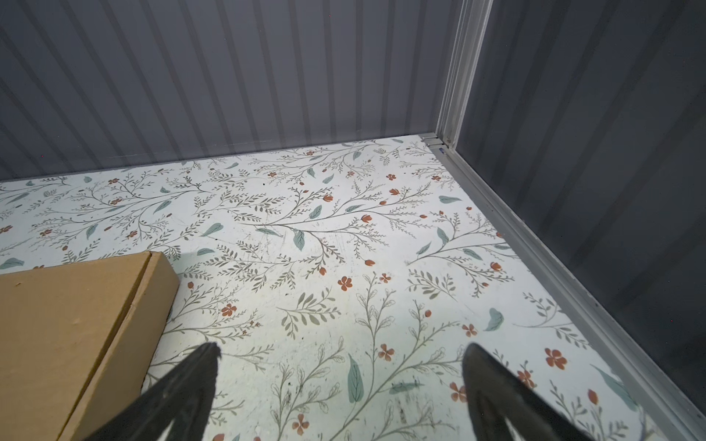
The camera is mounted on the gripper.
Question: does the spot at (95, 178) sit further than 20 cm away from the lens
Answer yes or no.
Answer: Yes

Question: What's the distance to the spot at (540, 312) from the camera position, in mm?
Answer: 245 mm

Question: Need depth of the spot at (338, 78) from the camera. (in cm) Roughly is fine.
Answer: 49 cm

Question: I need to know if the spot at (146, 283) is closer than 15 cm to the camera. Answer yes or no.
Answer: No

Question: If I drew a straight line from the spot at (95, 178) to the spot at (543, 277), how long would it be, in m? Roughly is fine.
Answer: 0.74 m

